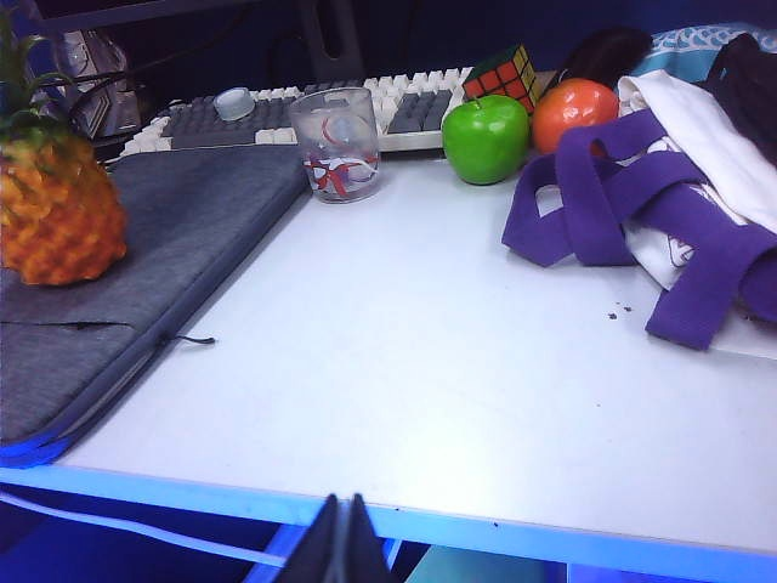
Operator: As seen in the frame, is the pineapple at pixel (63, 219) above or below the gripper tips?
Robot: above
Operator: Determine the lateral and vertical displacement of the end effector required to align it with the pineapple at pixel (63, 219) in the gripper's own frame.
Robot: left: 244 mm / down: 89 mm
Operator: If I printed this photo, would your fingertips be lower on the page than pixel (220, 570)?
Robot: no
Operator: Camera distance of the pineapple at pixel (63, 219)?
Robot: 411 mm
